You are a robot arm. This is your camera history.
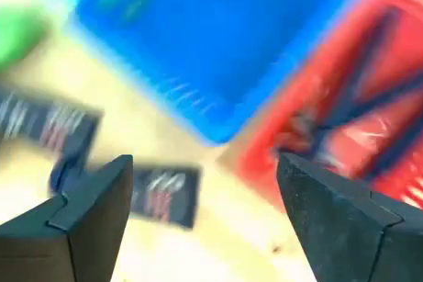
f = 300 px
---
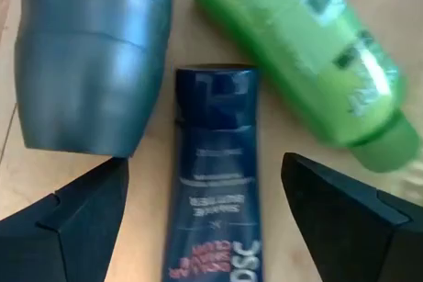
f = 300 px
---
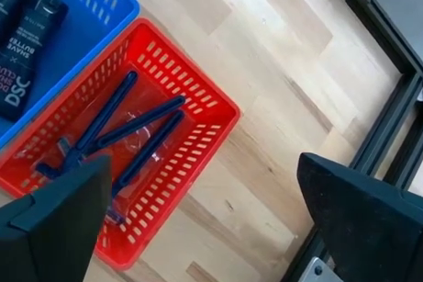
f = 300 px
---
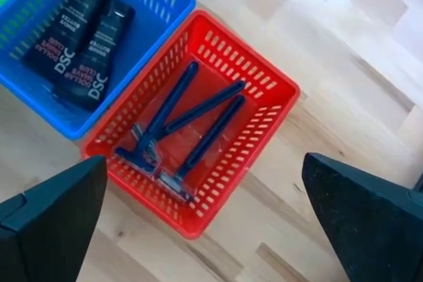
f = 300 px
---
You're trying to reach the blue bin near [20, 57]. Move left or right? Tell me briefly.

I'd say left.

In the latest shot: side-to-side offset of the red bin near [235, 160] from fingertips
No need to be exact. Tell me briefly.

Estimate: 33 mm to the right.

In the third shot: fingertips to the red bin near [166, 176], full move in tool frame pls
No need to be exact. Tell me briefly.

The red bin near [166, 176] is 27 mm to the left, 80 mm down and 130 mm forward.

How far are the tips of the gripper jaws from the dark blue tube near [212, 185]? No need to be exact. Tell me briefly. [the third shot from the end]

The fingertips are 6 mm from the dark blue tube near [212, 185].

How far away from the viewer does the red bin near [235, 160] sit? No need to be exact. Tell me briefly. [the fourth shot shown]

I'd estimate 259 mm.

